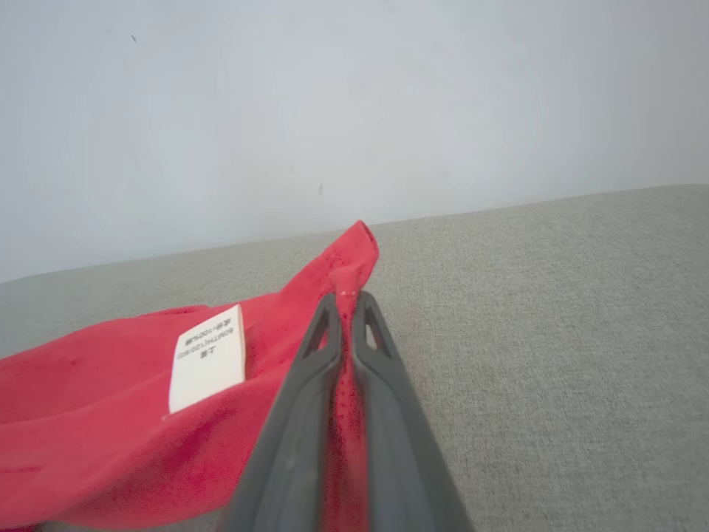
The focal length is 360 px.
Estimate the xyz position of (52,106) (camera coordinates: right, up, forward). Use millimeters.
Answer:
(-455, 240, 553)

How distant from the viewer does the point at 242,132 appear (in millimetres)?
529

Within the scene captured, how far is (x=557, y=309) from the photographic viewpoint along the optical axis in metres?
0.224

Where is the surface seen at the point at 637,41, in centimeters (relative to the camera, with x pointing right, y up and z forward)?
(31.5, 25.0, 40.1)

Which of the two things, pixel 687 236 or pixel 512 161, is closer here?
pixel 687 236

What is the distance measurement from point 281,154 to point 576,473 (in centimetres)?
50.5

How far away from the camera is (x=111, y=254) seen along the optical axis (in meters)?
0.686

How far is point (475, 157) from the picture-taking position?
49.4 centimetres

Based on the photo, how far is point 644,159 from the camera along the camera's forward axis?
1.504 feet

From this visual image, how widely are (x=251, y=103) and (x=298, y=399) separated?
51.6 cm

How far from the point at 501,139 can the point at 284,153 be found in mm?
296

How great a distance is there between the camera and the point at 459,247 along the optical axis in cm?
31.4

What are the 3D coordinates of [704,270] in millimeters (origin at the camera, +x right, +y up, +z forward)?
(233, -3, 229)

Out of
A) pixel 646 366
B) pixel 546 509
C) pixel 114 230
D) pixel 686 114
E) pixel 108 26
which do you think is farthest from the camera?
pixel 114 230

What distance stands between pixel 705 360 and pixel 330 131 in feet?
1.508

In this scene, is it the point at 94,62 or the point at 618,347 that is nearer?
the point at 618,347

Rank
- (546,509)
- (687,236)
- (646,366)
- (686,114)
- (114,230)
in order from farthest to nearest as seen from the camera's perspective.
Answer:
(114,230), (686,114), (687,236), (646,366), (546,509)

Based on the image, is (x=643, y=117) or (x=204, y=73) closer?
(x=643, y=117)

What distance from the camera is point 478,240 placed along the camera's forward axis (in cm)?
32.0

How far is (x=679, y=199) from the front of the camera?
32.0 cm

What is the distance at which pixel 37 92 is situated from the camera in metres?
0.545

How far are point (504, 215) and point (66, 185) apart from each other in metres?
0.696

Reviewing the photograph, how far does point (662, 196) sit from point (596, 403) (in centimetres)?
27.3
